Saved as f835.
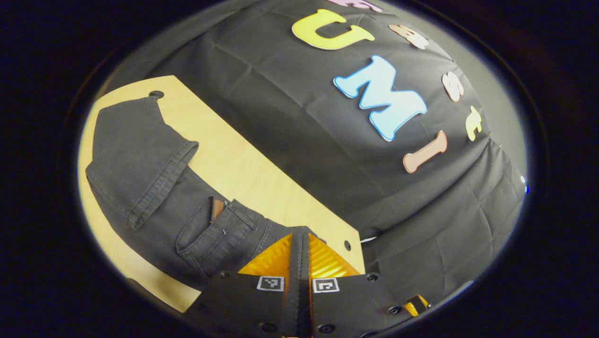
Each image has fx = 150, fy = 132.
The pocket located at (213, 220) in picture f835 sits 0.25 metres from the camera.
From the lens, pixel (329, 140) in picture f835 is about 0.62 metres away.
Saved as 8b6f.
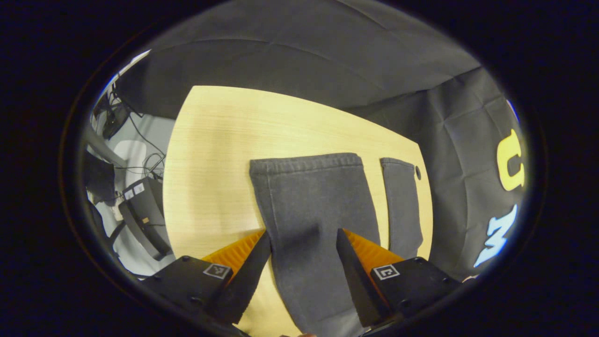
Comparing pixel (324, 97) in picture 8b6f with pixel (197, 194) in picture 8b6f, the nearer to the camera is pixel (197, 194) in picture 8b6f.
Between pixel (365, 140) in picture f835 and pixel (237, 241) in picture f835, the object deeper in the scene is pixel (365, 140) in picture f835.
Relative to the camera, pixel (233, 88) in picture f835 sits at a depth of 0.56 metres.
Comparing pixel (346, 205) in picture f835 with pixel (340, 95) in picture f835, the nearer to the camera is pixel (340, 95) in picture f835.
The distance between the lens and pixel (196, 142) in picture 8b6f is 0.15 metres.
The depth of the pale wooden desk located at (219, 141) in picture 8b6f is 0.16 metres.
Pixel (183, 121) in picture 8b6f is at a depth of 0.15 metres.
